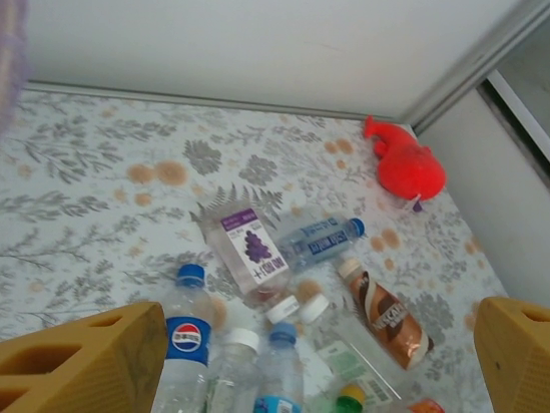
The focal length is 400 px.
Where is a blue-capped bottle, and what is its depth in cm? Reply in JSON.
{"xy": [280, 395], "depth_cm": 38.0}
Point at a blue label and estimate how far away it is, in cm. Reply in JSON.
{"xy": [188, 333], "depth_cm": 37.6}
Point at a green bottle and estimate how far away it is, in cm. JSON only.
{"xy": [355, 393], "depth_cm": 46.3}
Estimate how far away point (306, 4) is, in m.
0.608
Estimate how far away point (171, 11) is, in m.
0.529
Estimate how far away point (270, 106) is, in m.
0.774
